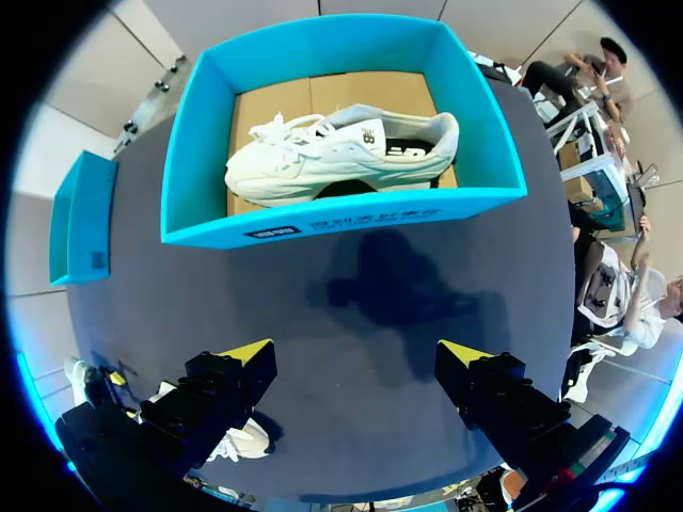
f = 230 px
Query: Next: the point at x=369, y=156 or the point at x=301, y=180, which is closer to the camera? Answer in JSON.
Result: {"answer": "point at x=369, y=156"}
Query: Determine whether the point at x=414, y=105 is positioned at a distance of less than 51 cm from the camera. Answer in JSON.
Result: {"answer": true}
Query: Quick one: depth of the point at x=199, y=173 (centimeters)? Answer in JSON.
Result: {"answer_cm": 21.8}
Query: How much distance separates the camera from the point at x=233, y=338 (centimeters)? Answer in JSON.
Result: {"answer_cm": 30.1}
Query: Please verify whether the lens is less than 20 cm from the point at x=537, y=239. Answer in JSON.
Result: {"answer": false}
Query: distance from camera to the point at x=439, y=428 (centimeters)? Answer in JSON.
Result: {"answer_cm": 31.3}
